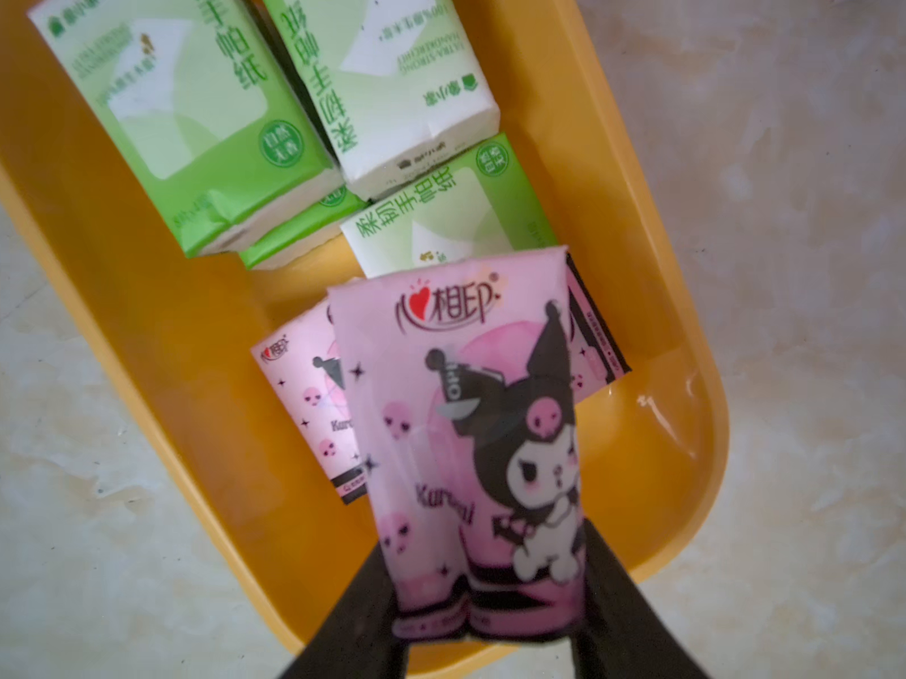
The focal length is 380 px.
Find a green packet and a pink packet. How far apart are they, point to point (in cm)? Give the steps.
Green packet: pixel (177, 76), depth ≈ 10.9 cm
Pink packet: pixel (453, 338), depth ≈ 7.0 cm
Difference across the image ≈ 10.8 cm
Depth difference = 10.9 - 7.0 = 3.9 cm
Distance = √(difference across the image² + depth difference²) = √(10.8² + 3.9²) = 11.5 cm
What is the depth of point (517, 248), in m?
0.15
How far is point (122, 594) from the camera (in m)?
0.19
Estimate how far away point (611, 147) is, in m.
0.12
